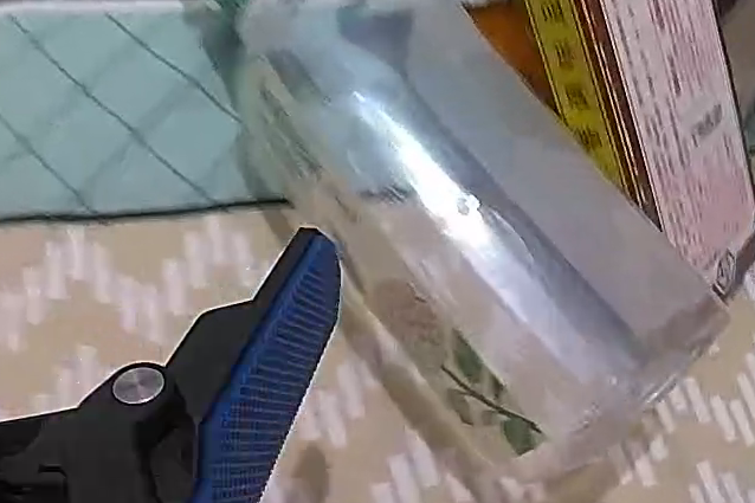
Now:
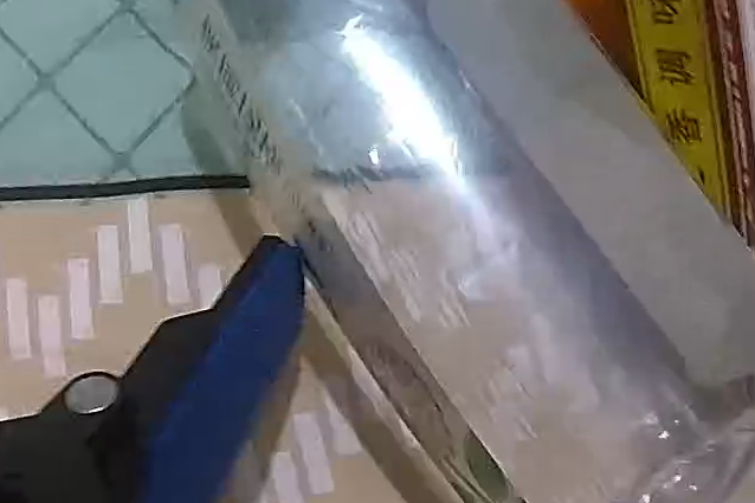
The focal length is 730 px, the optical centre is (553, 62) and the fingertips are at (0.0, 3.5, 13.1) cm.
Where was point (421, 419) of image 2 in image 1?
[432, 363]
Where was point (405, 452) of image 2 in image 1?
[414, 389]
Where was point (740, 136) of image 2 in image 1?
[628, 142]
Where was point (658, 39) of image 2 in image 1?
[565, 79]
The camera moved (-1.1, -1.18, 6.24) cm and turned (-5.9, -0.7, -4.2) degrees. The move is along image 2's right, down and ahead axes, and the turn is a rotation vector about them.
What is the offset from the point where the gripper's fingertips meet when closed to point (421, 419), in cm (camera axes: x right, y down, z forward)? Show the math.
Same point in image 1: (432, 363)
Lens distortion: too large to triangulate
Estimated depth ≈ 9.9 cm
Right of the camera ≈ -2.0 cm
Down from the camera ≈ 5.3 cm
From the fingertips = (right, down, depth) - fingertips = (-2.0, 5.3, 9.9) - (0.0, 3.5, 13.1) = (-2.0, 1.8, -3.2) cm
Is that point where the fingertips would close? maybe
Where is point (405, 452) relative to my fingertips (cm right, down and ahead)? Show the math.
Same point in image 1: (414, 389)
Lens distortion: too large to triangulate
Estimated depth ≈ 13.1 cm
Right of the camera ≈ -3.0 cm
Down from the camera ≈ 7.9 cm
From the fingertips = (right, down, depth) - fingertips = (-3.0, 7.9, 13.1) - (0.0, 3.5, 13.1) = (-3.0, 4.4, 0.0) cm
Is that point where the fingertips would close? no
